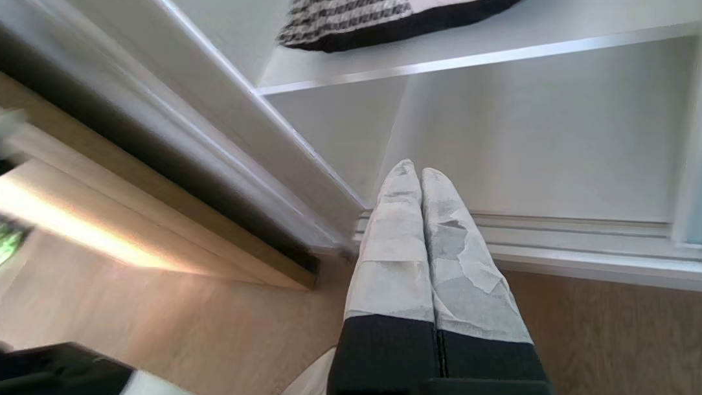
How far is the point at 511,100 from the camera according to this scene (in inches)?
40.58

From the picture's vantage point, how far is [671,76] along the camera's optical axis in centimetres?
86.1

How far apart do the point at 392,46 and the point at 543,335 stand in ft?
2.106

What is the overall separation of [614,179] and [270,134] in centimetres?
71.1

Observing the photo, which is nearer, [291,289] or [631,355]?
[631,355]

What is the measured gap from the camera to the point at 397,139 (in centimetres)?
115.9

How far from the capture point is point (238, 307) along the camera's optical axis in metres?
1.243

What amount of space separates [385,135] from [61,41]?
748 mm

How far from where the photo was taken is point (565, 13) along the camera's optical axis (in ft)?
1.629

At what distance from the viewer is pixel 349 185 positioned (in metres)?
1.044

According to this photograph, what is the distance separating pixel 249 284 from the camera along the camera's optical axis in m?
1.269

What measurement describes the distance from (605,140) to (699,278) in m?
0.326

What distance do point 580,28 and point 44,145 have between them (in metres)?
0.797

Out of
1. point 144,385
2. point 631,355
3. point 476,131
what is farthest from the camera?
point 476,131

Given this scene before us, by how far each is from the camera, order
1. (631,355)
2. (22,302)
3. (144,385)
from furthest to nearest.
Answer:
(22,302)
(631,355)
(144,385)

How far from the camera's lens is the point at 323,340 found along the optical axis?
104.9 cm

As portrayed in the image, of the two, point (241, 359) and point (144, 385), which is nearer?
point (144, 385)

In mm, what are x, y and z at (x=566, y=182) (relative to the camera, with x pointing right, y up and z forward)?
(467, 33, 870)

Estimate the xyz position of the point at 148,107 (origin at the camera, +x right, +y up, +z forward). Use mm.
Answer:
(-328, 147, 698)

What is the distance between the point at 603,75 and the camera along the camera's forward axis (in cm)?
94.0

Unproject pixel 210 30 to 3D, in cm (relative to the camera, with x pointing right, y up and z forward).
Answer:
(-23.0, 27.5, 70.2)

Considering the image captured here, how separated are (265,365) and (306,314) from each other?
6.50 inches
